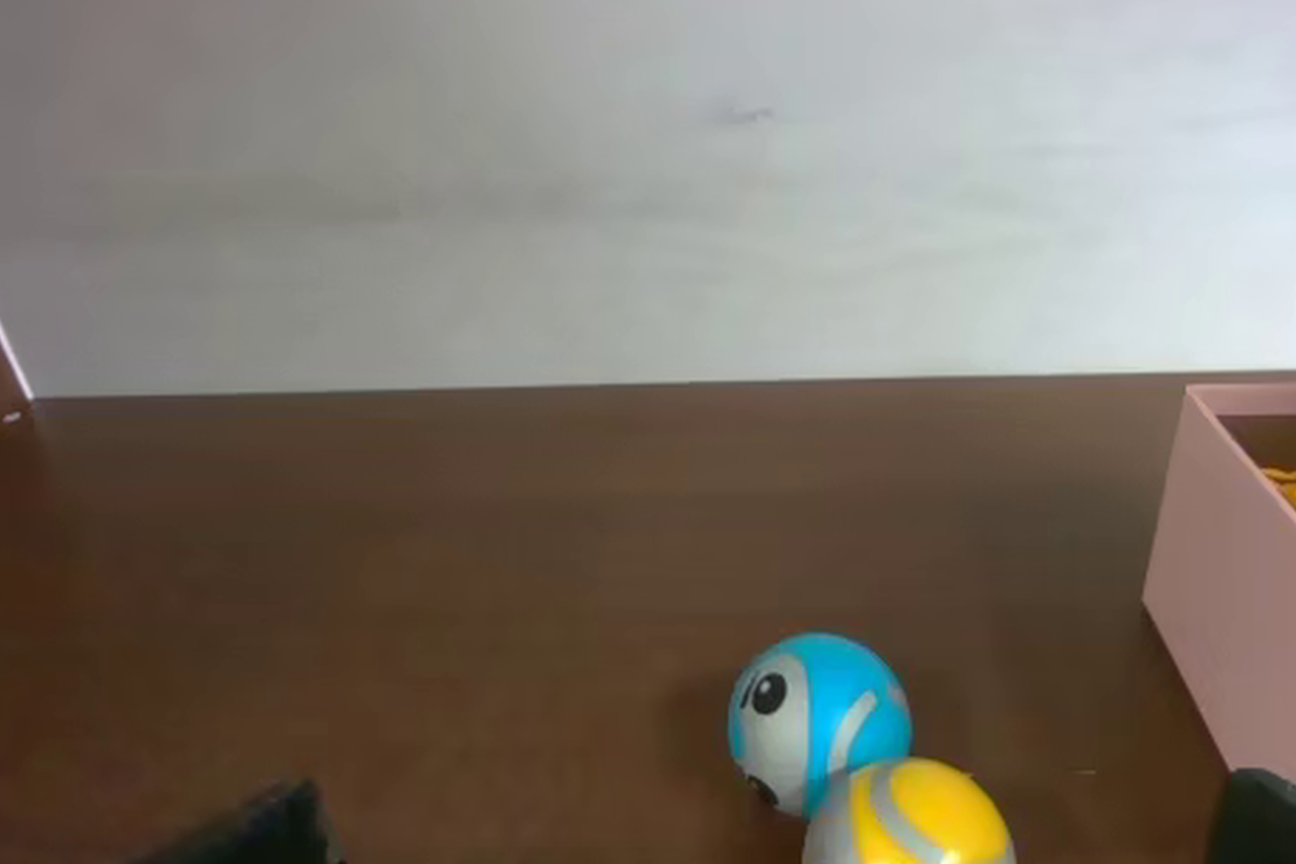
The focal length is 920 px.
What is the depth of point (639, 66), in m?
0.536
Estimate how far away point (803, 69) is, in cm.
53.6
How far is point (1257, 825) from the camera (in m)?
0.087
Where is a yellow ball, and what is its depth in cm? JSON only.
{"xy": [907, 845], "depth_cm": 23.2}
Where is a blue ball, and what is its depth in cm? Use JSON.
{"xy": [820, 712], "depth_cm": 27.7}
